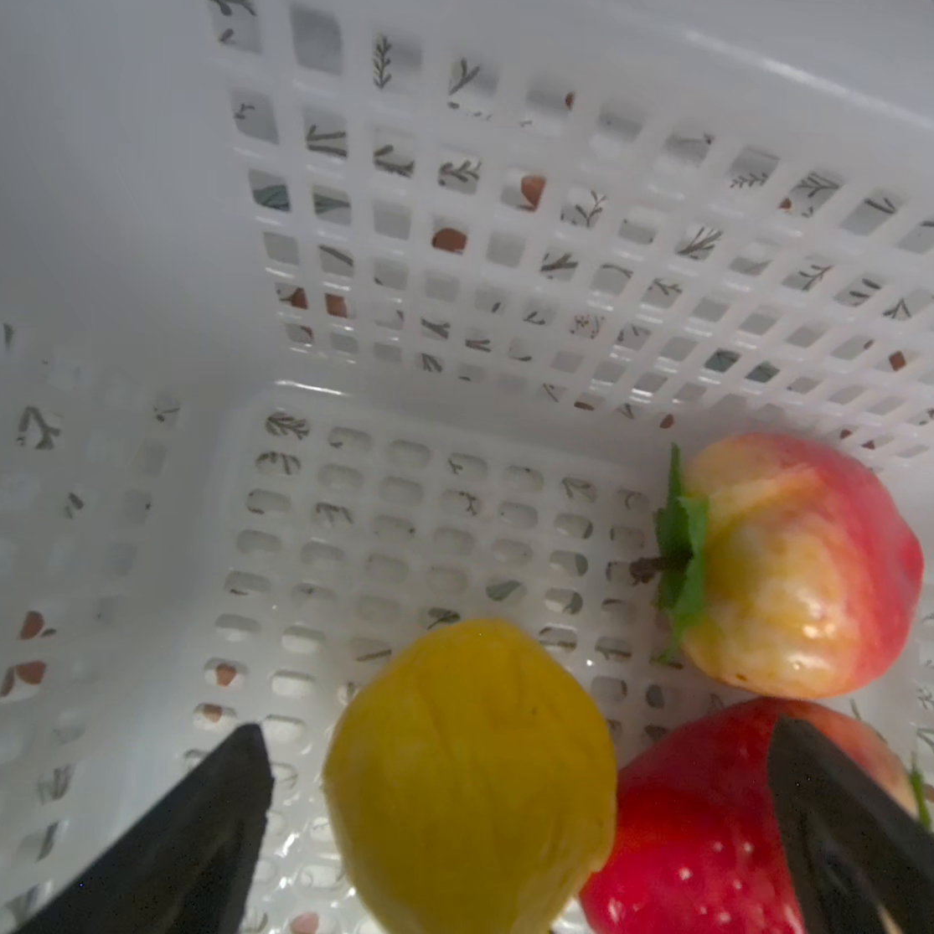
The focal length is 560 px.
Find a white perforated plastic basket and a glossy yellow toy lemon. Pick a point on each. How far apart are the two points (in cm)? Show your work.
White perforated plastic basket: pixel (585, 189), depth ≈ 9.2 cm
Glossy yellow toy lemon: pixel (472, 773), depth ≈ 9.5 cm
Gap across the image ≈ 9.2 cm
Depth gap = 9.5 - 9.2 = 0.3 cm
Straight-line distance = sqrt(gap across the image^2 + depth gap^2) = sqrt(9.2^2 + 0.3^2) = 9.2 cm
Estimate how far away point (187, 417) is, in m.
0.138
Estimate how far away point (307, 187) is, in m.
0.096
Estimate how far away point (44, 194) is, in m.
0.086
